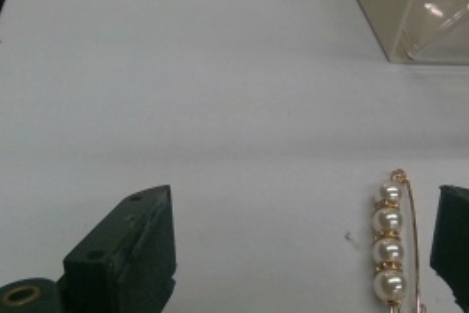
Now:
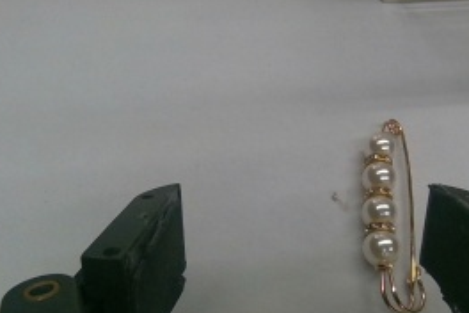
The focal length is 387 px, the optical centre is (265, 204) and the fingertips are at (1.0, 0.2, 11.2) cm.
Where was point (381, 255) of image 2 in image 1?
[390, 291]
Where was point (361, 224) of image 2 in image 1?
[372, 263]
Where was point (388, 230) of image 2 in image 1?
[397, 269]
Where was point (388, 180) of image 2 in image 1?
[396, 224]
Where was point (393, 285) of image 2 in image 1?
out of view
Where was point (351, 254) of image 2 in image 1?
[362, 290]
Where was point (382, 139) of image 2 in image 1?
[392, 187]
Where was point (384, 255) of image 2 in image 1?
[393, 292]
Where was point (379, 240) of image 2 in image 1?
[389, 278]
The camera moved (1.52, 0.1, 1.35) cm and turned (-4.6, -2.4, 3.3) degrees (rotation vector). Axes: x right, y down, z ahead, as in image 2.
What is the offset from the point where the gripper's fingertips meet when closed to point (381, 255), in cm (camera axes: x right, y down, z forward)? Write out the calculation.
In image 1: (390, 291)
Lens distortion: small
Without the rotation = (390, 291) rotated by (4.6, 2.4, -3.3) degrees = (410, 252)
Parallax in x = 410 − 381 = 29 px
Pixels from centre = 410 − 265 = 145 px
Depth = (focal length × move right − pixels from centre × move ahead) ÷ parallax = (387 × 1.52 − 145 × 1.35) ÷ 29 = (588.24 − 195.75) ÷ 29 = 392.49 ÷ 29 = 13.5 cm
Right of the camera = (x − centre x) × depth ÷ focal length = (381 − 265) × 13.5 ÷ 387 = 4.0 cm
Down from the camera = (y − centre y) × depth ÷ focal length = (255 − 204) × 13.5 ÷ 387 = 1.8 cm
From the fingertips = (right, down, depth) − fingertips = (4.0, 1.8, 13.5) − (1.0, 0.2, 11.2) = (3.0, 1.6, 2.3) cm
Is that point where the fingertips would close? no
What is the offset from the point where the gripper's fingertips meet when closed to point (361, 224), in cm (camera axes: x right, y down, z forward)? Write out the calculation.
In image 1: (372, 263)
Lens distortion: small
Without the rotation = (372, 263) rotated by (4.6, 2.4, -3.3) degrees = (391, 225)
Parallax in x = 391 − 361 = 30 px
Pixels from centre = 391 − 265 = 126 px
Depth = (focal length × move right − pixels from centre × move ahead) ÷ parallax = (387 × 1.52 − 126 × 1.35) ÷ 30 = (588.24 − 170.1) ÷ 30 = 418.14 ÷ 30 = 13.9 cm
Right of the camera = (x − centre x) × depth ÷ focal length = (361 − 265) × 13.9 ÷ 387 = 3.4 cm
Down from the camera = (y − centre y) × depth ÷ focal length = (224 − 204) × 13.9 ÷ 387 = 0.7 cm
From the fingertips = (right, down, depth) − fingertips = (3.4, 0.7, 13.9) − (1.0, 0.2, 11.2) = (2.4, 0.5, 2.7) cm
Is that point where the fingertips would close? no
